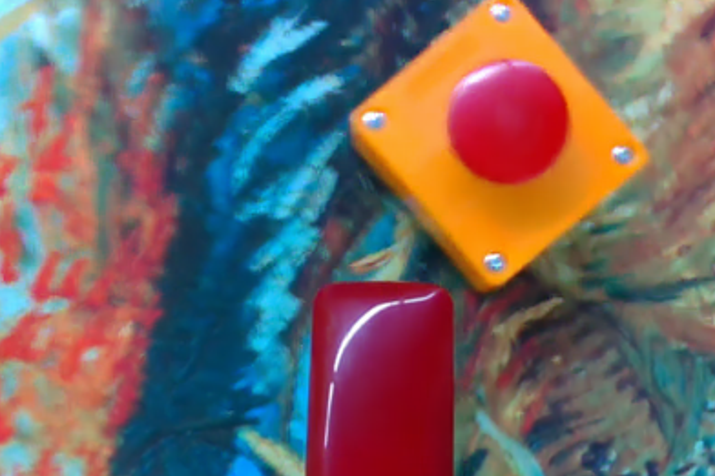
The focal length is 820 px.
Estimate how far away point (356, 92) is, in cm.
35.1
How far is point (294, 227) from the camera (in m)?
0.349
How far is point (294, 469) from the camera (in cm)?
34.6
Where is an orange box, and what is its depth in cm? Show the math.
Pixel: (495, 221)
Edge pixels: (422, 56), (569, 227)
Size in pixels = sqrt((569 - 422)^2 + (227 - 56)^2) = 225 px
Actual size ≈ 7.9 cm
Distance from the camera = focal length * actual size / size in pixels = 820 * 7.9 / 225 = 28.8 cm
